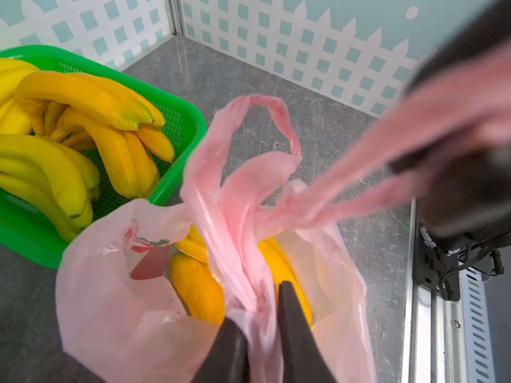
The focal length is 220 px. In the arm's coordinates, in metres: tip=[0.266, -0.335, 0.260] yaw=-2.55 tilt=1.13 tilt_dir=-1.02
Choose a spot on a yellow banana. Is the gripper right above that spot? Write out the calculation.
Yellow banana: pixel (152, 137)
Spot straight below the gripper: (263, 308)
Offset right in the picture ≈ -0.164 m
Offset up in the picture ≈ 0.254 m
Picture right, in the arm's axes = (cos(yaw), sin(yaw)) = (cos(-2.55), sin(-2.55)) = (-0.830, -0.558)
Picture up, in the arm's axes = (-sin(yaw), cos(yaw)) = (0.558, -0.830)
Move = offset right · picture right + offset up · picture up = -0.164 · (-0.830, -0.558) + 0.254 · (0.558, -0.830) = (0.278, -0.119) m
Goal = tip + move = (0.266, -0.335) + (0.278, -0.119) = (0.544, -0.454) m
Distance to move = √(0.278² + (-0.119)²) = 0.302 m
Lined up (within 0.02 m)? 0.302 ≥ 0.02, so no
